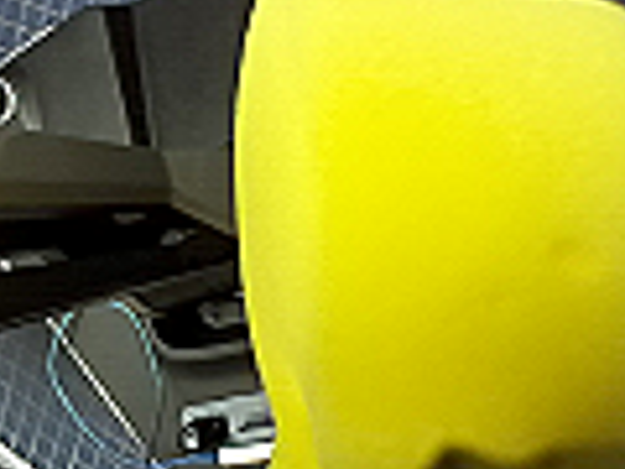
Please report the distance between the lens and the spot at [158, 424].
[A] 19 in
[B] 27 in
A
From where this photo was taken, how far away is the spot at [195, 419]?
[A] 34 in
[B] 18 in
B
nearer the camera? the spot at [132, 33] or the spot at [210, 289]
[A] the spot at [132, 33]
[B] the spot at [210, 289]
B
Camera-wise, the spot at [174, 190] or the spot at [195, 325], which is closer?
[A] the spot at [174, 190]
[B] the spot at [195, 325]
A
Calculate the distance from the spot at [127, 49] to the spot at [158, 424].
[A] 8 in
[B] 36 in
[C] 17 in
C
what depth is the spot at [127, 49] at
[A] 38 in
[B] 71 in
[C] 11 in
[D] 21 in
D
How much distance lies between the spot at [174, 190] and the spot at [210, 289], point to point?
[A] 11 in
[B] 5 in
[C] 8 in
B
